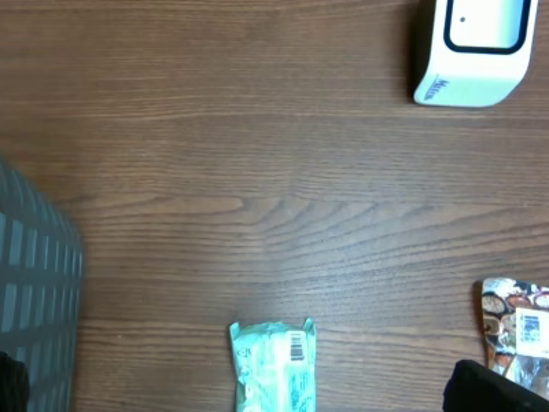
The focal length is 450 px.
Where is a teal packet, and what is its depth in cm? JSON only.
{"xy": [272, 345], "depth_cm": 39.4}
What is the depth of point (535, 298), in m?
0.41
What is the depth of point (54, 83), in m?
0.47
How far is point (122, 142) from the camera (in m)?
0.45
